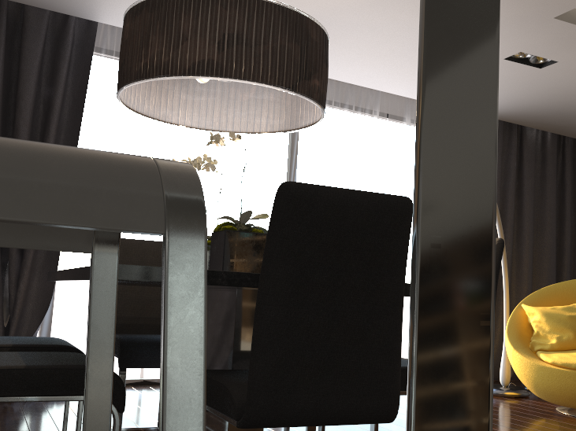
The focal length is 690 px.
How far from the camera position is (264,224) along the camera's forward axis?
583 cm

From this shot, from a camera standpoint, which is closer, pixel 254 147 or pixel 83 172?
pixel 83 172

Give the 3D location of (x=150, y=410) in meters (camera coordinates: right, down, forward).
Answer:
(-0.81, 1.15, 4.17)

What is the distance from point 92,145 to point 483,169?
4991 millimetres

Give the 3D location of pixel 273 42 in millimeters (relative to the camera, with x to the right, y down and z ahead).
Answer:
(-50, -598, 2387)

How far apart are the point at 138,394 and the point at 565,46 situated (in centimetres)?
375

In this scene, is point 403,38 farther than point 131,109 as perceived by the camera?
Yes

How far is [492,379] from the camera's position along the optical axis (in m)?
0.47

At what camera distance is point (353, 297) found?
167cm

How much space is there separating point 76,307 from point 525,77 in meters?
3.79

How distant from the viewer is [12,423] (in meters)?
3.60

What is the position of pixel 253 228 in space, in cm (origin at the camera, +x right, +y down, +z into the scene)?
(-12, 4, 235)

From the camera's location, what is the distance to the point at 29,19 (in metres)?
4.79

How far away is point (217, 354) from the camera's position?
234cm

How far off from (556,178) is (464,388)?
7286 mm

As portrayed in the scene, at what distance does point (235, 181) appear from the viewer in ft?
18.6

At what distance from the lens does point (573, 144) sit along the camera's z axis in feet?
23.9

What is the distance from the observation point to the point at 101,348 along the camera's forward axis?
0.79 meters

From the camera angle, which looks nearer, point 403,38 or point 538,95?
point 403,38

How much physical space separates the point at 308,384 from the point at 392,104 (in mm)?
5252

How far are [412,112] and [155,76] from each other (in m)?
4.66

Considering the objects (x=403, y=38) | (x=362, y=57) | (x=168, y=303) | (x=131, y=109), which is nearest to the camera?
(x=168, y=303)

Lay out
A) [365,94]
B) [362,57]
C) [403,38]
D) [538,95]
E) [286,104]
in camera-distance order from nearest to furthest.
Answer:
[286,104], [403,38], [362,57], [538,95], [365,94]
